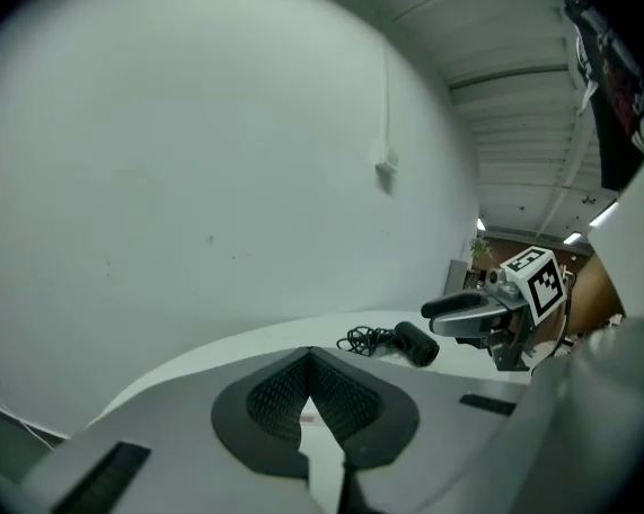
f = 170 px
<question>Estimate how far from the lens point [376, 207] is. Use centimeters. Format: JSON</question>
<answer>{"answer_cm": 60.2}</answer>
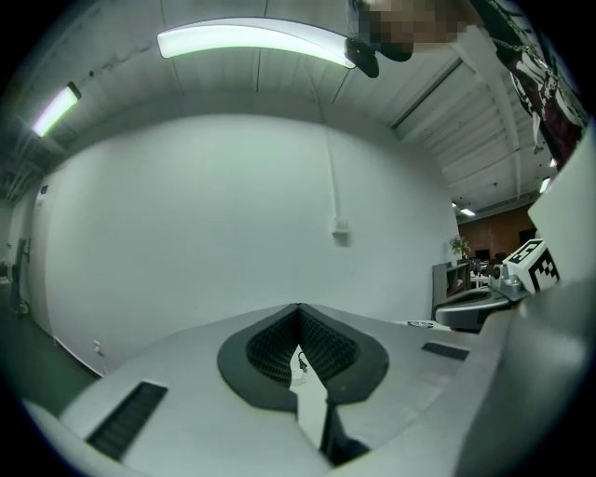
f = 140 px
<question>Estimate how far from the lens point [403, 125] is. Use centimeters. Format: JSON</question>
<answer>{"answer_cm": 112.4}</answer>
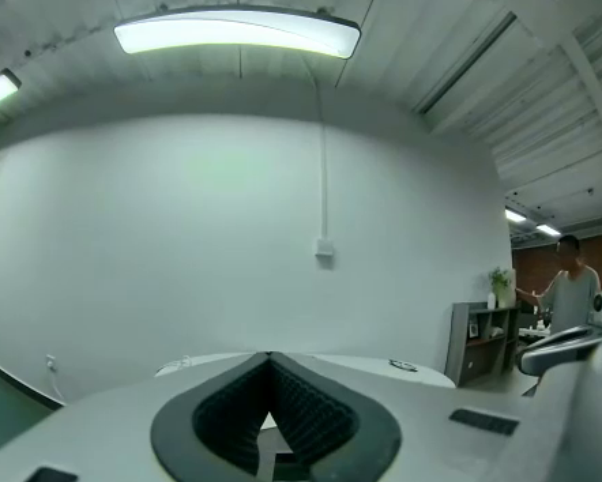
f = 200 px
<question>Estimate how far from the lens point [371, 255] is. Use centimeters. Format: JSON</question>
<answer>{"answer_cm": 120.1}</answer>
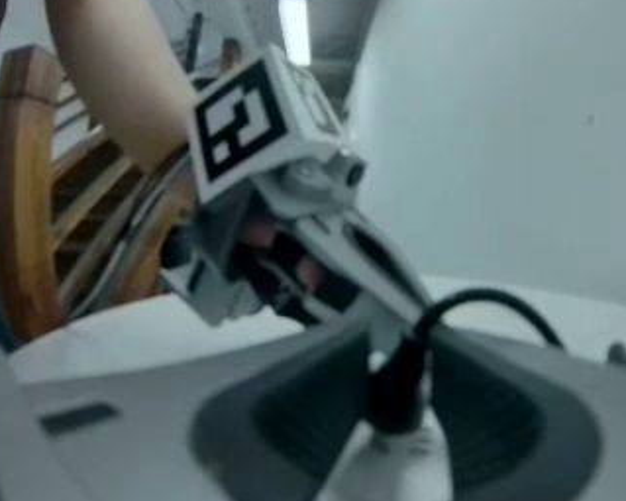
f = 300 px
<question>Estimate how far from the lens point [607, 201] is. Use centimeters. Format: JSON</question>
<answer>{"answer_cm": 23.7}</answer>
